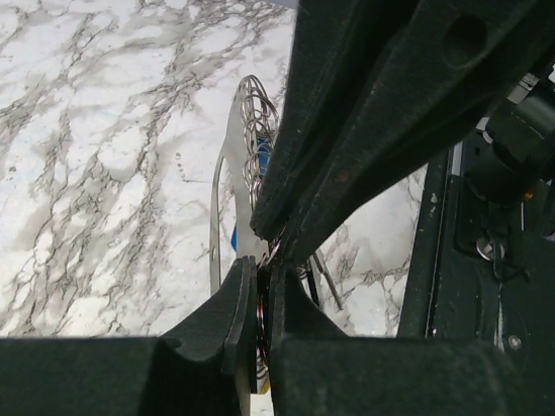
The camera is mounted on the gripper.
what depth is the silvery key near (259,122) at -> Roughly 7.2 in.
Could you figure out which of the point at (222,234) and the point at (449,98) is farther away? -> I'd go with the point at (222,234).
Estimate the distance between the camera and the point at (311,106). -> It's roughly 3.9 in from the lens.
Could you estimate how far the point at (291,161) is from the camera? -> Around 4.3 in.
